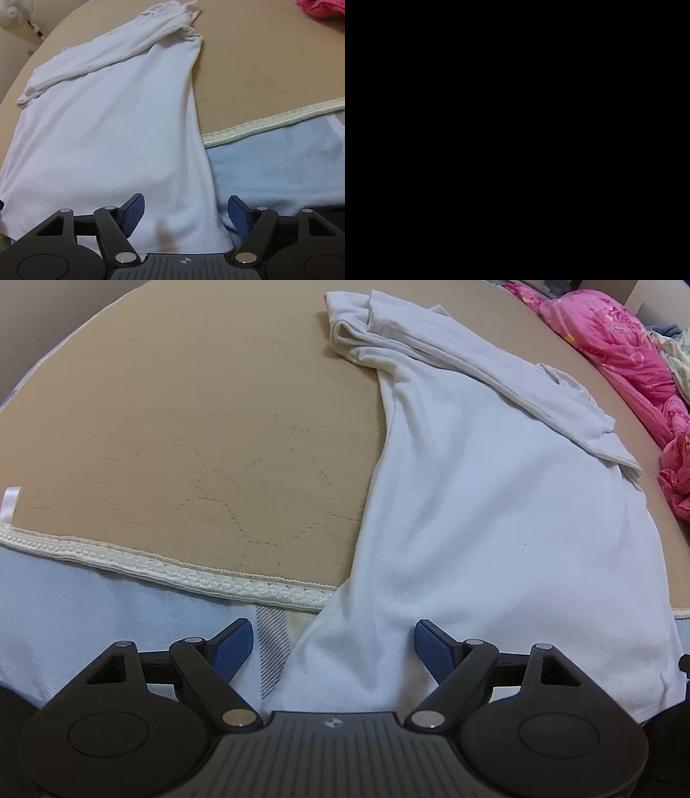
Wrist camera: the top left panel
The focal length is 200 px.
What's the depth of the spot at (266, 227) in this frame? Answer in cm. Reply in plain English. From the viewpoint of this photo, the spot at (266, 227) is 7.2 centimetres away.
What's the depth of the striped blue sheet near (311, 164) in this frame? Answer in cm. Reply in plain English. Looking through the camera, the striped blue sheet near (311, 164) is about 16.6 centimetres away.
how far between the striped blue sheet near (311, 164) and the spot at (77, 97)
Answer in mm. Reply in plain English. The segment joining the striped blue sheet near (311, 164) and the spot at (77, 97) has a length of 376 millimetres.
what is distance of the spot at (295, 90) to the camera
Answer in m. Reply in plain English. The z-distance from the camera to the spot at (295, 90) is 0.218 metres.
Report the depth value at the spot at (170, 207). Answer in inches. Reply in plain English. Along the camera's viewing axis, the spot at (170, 207) is 7.4 inches out.
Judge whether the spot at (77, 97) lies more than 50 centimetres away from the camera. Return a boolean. False
